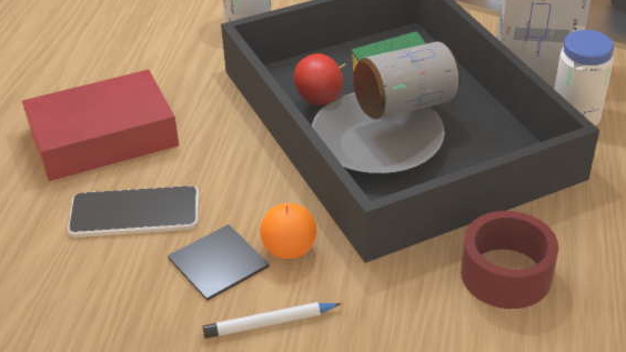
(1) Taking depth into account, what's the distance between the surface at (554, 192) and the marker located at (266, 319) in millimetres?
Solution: 380 millimeters
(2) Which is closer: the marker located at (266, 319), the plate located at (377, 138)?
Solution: the marker
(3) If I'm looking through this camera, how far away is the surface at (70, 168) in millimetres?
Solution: 1168 millimeters
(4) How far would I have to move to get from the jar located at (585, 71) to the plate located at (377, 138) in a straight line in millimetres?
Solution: 261 millimeters
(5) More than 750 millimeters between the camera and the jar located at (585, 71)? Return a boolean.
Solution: true
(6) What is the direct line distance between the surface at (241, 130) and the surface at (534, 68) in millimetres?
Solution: 386 millimeters
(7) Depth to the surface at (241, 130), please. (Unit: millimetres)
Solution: 1234 millimeters
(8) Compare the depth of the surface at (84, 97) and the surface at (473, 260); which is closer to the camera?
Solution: the surface at (473, 260)
